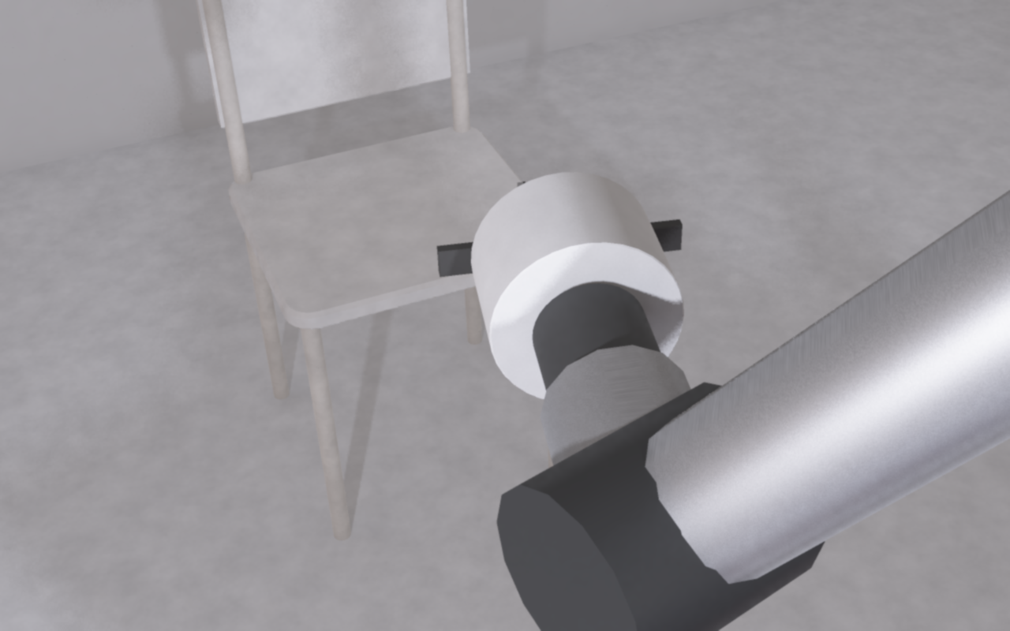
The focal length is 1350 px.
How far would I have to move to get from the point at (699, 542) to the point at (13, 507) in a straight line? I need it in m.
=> 2.04m
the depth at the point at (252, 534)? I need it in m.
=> 2.19m
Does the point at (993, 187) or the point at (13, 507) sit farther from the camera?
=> The point at (993, 187)
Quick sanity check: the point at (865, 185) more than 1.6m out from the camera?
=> Yes
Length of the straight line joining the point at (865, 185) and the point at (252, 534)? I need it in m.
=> 1.56m
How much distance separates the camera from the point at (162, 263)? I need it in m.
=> 2.81m
